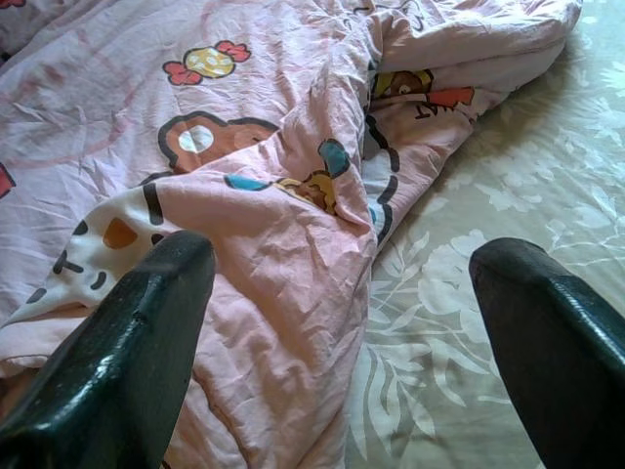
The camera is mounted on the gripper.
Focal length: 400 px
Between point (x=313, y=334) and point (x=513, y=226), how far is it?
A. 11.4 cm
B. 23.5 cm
B
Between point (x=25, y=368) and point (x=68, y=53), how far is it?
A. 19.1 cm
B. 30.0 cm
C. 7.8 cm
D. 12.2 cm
B
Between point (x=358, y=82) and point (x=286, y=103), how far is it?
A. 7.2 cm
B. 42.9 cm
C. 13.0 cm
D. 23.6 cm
C
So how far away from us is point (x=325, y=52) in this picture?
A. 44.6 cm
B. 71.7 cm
A
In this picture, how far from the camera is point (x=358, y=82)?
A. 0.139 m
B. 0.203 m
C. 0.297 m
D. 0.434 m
C
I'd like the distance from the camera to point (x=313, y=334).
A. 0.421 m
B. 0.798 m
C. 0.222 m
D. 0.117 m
C
